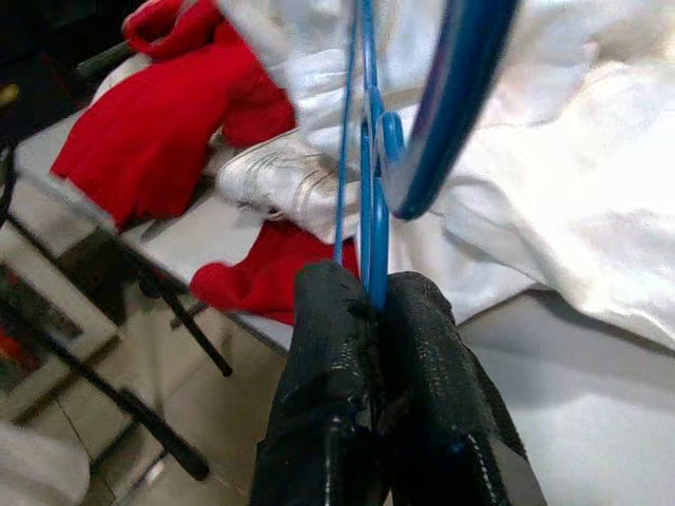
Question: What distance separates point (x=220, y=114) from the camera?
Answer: The camera is 40.2 centimetres from point (x=220, y=114).

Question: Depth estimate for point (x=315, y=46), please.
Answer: Roughly 21.0 centimetres.

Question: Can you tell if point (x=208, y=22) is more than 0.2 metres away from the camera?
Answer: Yes.

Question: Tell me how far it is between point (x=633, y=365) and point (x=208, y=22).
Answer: The distance is about 55.9 centimetres.

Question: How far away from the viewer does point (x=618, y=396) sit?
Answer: Depth: 18.0 centimetres.

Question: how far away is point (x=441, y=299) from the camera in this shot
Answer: The camera is 8.4 centimetres from point (x=441, y=299).

